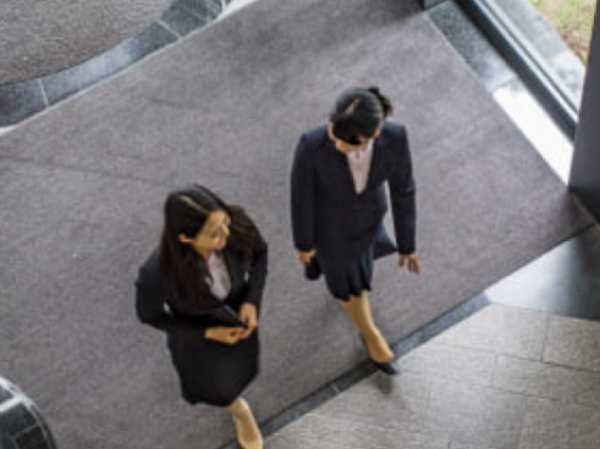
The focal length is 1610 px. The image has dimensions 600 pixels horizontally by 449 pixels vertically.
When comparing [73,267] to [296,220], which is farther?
[73,267]

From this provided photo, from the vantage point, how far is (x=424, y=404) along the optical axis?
6177 millimetres

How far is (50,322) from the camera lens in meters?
6.50

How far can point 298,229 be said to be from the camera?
5.61 meters

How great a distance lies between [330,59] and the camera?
7.23 meters

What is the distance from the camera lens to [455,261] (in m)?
6.58

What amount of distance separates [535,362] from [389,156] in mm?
1357

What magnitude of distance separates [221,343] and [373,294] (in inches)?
48.5

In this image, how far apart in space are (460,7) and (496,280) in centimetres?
152

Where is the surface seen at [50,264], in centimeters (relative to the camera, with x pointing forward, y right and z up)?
(668, -102, -16)

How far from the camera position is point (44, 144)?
7.07m

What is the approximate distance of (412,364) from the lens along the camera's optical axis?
248 inches

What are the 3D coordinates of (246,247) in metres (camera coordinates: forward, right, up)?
(5.13, -0.17, -0.07)

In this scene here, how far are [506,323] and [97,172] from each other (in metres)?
1.88

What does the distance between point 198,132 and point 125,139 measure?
1.04 ft

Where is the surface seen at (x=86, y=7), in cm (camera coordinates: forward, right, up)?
(761, -100, 101)

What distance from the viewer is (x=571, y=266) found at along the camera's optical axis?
6551 mm

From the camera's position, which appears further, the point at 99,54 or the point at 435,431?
the point at 99,54

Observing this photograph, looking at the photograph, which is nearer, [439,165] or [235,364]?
[235,364]

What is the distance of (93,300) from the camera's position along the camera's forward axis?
654cm

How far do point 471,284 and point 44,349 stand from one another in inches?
67.6
